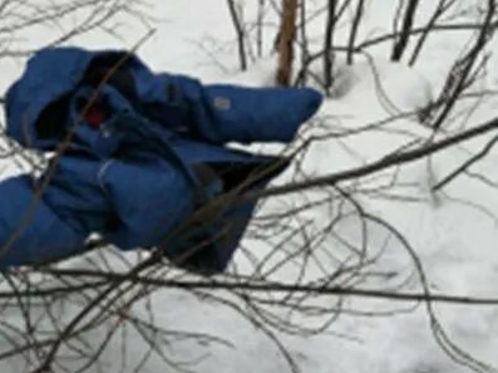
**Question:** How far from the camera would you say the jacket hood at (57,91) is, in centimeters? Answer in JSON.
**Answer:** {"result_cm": 291.7}

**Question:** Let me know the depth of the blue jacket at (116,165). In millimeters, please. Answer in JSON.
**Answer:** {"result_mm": 2802}

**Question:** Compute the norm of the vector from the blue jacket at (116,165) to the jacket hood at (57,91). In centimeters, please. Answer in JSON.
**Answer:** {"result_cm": 21.4}

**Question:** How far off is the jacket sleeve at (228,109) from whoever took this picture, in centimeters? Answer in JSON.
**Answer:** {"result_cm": 298.4}

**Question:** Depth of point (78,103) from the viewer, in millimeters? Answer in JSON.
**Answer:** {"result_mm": 2920}

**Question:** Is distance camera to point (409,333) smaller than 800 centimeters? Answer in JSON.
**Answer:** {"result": true}

